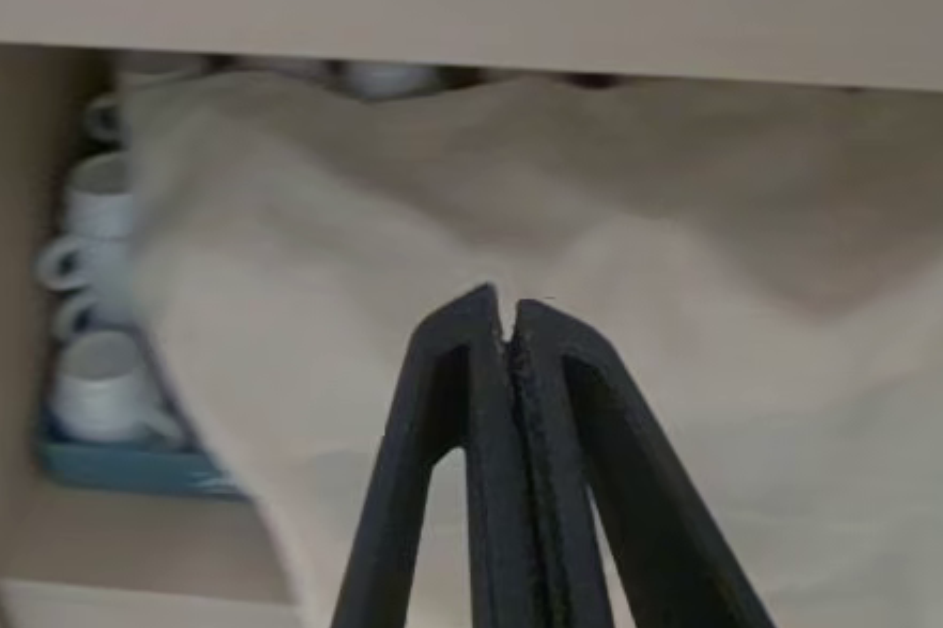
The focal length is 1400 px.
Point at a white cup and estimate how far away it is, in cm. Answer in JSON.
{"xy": [103, 377], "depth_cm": 90.7}
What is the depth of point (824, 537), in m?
0.82
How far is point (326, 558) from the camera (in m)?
0.84
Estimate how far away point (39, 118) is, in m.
0.90
